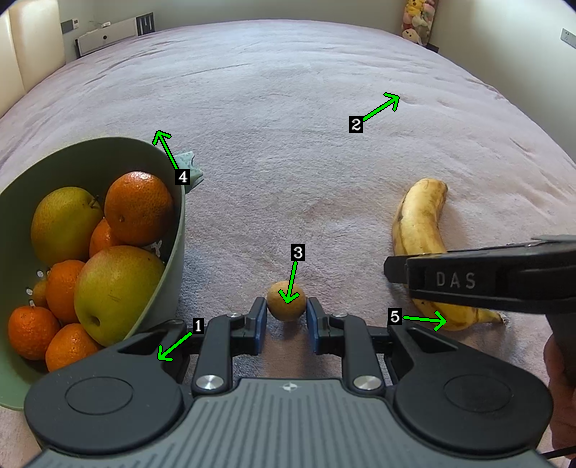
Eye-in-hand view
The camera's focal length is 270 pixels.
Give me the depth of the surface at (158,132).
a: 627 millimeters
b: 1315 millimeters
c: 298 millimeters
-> c: 298 millimeters
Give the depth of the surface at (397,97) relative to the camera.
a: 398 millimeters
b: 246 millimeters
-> a: 398 millimeters
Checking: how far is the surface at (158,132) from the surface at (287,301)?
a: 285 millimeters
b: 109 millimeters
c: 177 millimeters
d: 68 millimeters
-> a: 285 millimeters
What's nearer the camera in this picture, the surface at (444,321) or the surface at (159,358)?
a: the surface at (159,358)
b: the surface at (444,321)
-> a: the surface at (159,358)
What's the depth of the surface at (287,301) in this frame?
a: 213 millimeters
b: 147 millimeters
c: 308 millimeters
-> b: 147 millimeters
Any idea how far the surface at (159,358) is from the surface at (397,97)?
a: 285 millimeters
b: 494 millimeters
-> b: 494 millimeters
